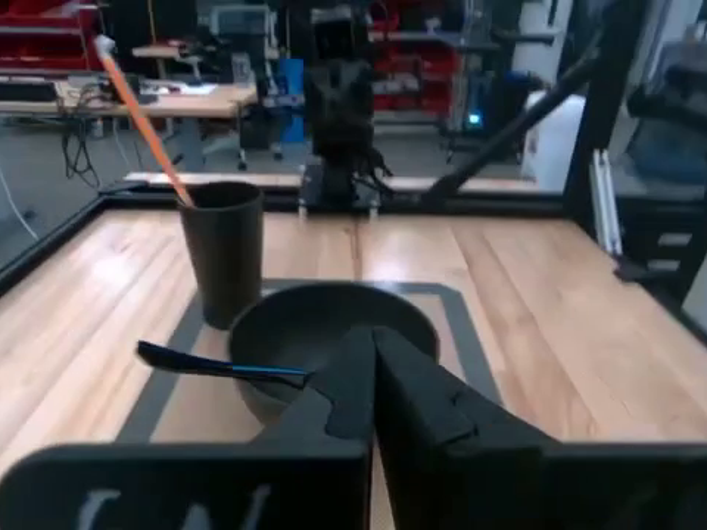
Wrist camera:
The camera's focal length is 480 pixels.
<question>What's the as-the-crow-flies distance from the spot at pixel (485, 150) to the spot at pixel (455, 117), in centimetres? Format: JSON</question>
<answer>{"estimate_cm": 369.0}</answer>
<question>What's the as-the-crow-flies distance from the spot at pixel (461, 97) to the spot at pixel (61, 111), in centimetres? Format: JSON</question>
<answer>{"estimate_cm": 320.4}</answer>
<question>What's the as-the-crow-flies distance from the spot at pixel (644, 190) to the spot at pixel (457, 351), in centimetres? Format: JSON</question>
<answer>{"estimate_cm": 51.0}</answer>
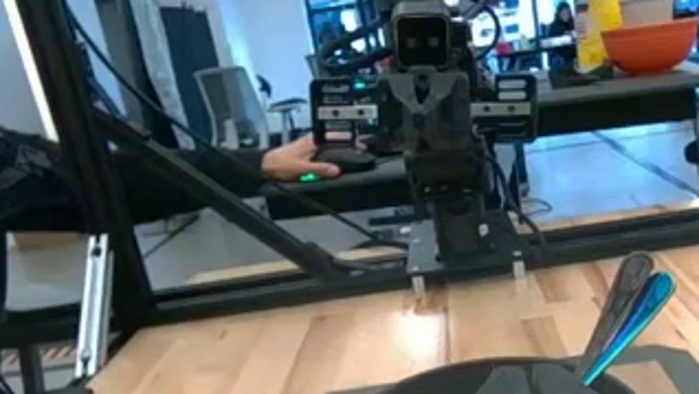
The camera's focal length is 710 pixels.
<question>What's the as-the-crow-flies distance from the spot at pixel (420, 329) to the spot at pixel (117, 25), in centimetres? Format: JSON</question>
<answer>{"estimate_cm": 507.5}</answer>
<question>What's the as-the-crow-flies distance from the spot at pixel (154, 12) to the spot at pixel (148, 31), in centimetres? Format: JSON</question>
<answer>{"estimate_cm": 14.3}</answer>
<question>What's the as-the-crow-flies distance from the spot at pixel (645, 115) to the spot at pixel (539, 346), in centimetres? Format: JSON</question>
<answer>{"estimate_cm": 59.0}</answer>
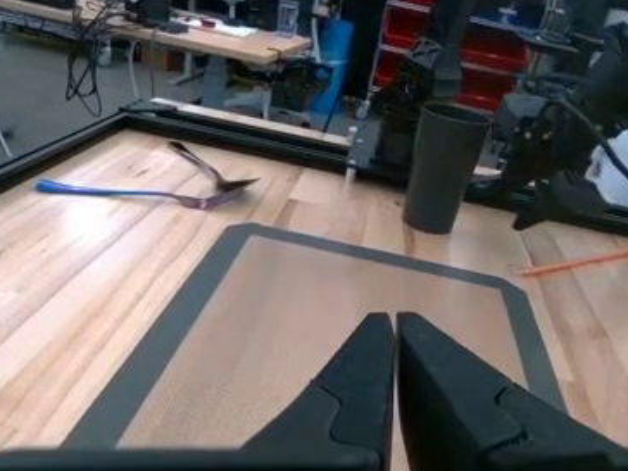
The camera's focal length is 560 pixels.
<question>What's the as-the-crow-flies distance from the spot at pixel (428, 256) to the spot at pixel (351, 14), in centimetres? Format: JSON</question>
<answer>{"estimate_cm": 327.2}</answer>
<question>What's the as-the-crow-flies distance from the spot at pixel (33, 140) to the spot at pixel (35, 57), in centimetres? Format: JSON</question>
<answer>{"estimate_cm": 181.5}</answer>
<question>What's the as-the-crow-flies distance from the spot at pixel (150, 359) to the spot at pixel (273, 54), in centimetres? Format: JSON</question>
<answer>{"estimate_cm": 182.3}</answer>
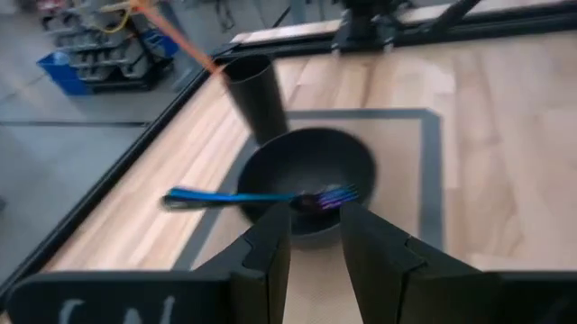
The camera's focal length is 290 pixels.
<question>What's the as-the-crow-flies distance from the spot at pixel (332, 90) to the spot at pixel (156, 37), in centimetres? Format: JSON</question>
<answer>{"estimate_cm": 345.1}</answer>
<question>What's the as-the-crow-flies distance from the spot at pixel (68, 153) to the spot at pixel (127, 83), in centimetres? Format: JSON</question>
<answer>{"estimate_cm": 102.0}</answer>
<question>What's the as-the-crow-flies distance from the spot at pixel (237, 168) to the spot at pixel (411, 22), in centimetres? Format: JSON</question>
<answer>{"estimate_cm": 48.5}</answer>
